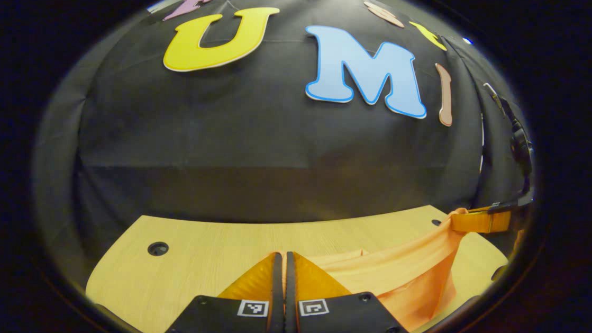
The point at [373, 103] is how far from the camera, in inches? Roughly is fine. 16 inches
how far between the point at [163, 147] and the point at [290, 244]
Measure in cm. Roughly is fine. 43 centimetres
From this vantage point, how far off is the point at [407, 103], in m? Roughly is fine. 0.43 metres
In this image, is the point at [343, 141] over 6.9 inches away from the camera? yes
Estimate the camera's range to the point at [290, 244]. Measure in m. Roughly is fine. 0.36 metres
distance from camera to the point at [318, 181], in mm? 442 millimetres
